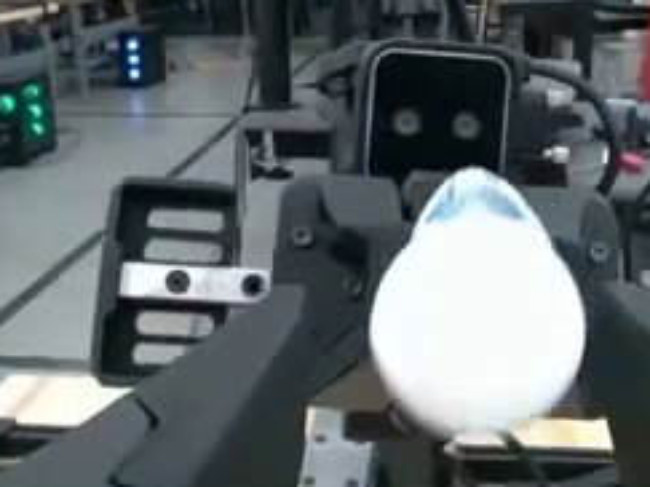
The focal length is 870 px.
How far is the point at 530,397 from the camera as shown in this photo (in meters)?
0.089

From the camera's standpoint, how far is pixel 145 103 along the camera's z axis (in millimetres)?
5735

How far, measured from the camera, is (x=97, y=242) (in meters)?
3.575

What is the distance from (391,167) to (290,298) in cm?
17.1

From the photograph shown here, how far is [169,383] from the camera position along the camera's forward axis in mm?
79

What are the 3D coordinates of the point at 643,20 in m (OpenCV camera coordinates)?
(1.266, -0.887, 3.317)

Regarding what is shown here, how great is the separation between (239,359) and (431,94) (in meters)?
0.192

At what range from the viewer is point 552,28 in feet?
10.417

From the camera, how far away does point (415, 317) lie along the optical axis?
3.59 inches

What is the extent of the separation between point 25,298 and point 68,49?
3.070 metres

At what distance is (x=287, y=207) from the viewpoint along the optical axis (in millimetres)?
222

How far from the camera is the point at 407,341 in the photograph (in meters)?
0.091

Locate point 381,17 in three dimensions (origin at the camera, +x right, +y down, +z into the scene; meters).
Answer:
(0.028, -0.114, 0.428)

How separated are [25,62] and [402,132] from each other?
495.8 centimetres

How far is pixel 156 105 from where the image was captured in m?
5.665

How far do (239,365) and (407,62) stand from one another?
0.192 meters

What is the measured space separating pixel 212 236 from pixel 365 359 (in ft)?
0.230

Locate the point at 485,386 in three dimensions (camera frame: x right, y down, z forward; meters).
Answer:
(0.016, 0.014, 0.089)
